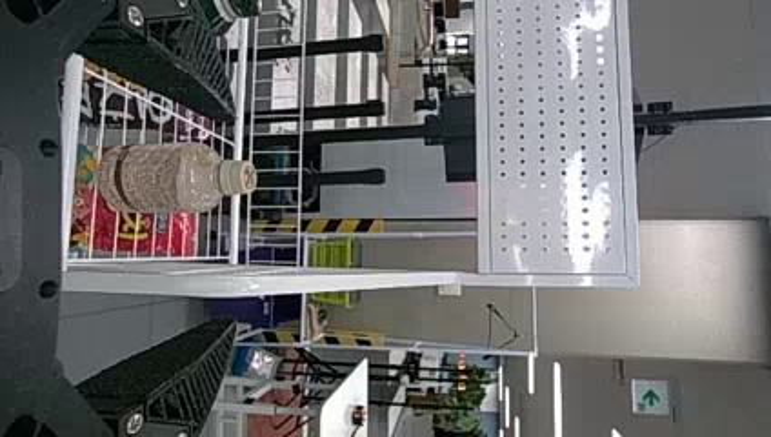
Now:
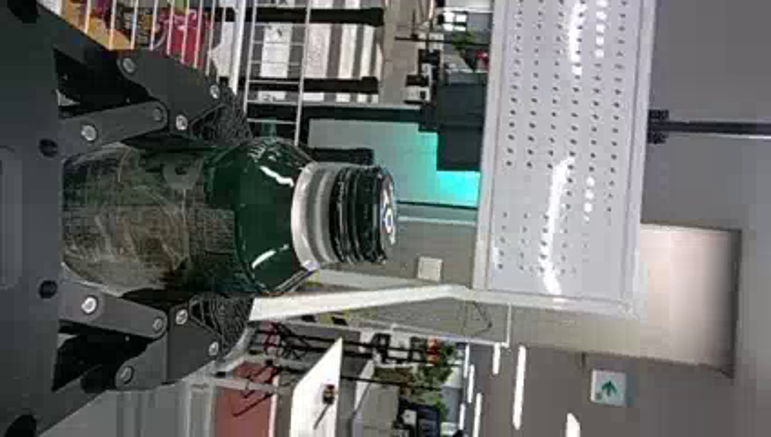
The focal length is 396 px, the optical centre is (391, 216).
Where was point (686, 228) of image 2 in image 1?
[709, 221]
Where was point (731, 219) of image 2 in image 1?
[757, 207]
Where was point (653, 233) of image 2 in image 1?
[674, 229]
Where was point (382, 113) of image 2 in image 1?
[388, 132]
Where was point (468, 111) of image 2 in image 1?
[471, 121]
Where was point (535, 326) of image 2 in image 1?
[565, 335]
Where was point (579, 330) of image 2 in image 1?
[609, 335]
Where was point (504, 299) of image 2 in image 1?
[511, 281]
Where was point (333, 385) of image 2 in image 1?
[362, 406]
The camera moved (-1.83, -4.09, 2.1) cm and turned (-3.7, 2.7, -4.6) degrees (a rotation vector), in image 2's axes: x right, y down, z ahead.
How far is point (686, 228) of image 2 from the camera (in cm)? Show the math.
In image 1: (709, 221)
Lens distortion: small
Corrected for the turn = (709, 221) rotated by (3.7, -2.7, 4.6) degrees = (679, 220)
Parallax in y = 220 - 228 = -8 px, too small to triangulate
Estimated depth ≈ 200.9 cm
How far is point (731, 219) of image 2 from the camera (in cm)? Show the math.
In image 1: (757, 207)
Lens distortion: small
Corrected for the turn = (757, 207) rotated by (3.7, -2.7, 4.6) degrees = (725, 210)
Parallax in y = 210 - 219 = -9 px, too small to triangulate
Estimated depth ≈ 202.8 cm
